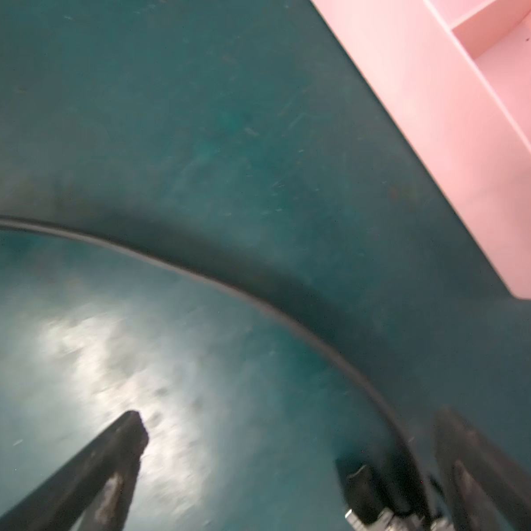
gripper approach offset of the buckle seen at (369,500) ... 0.04m.
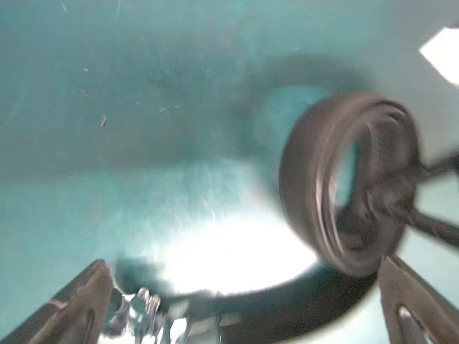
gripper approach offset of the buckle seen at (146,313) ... 0.05m.
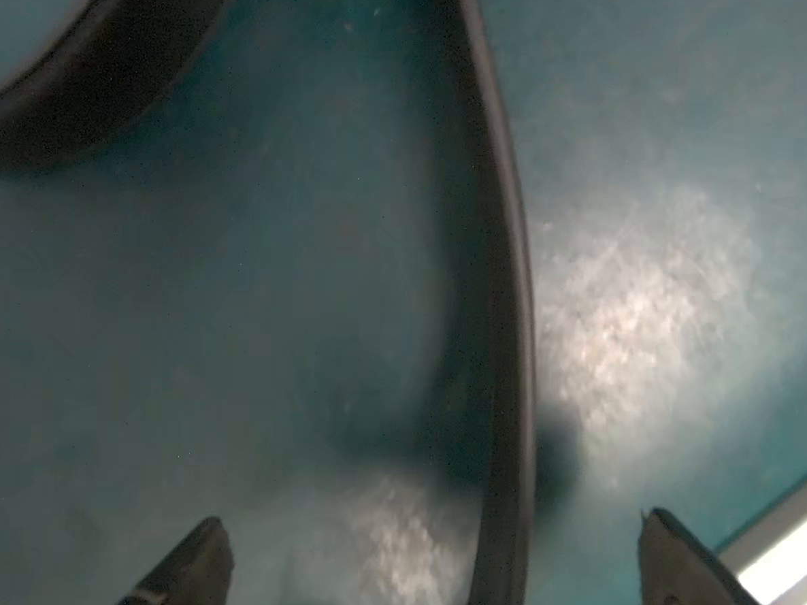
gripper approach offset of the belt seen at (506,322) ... 0.03m.
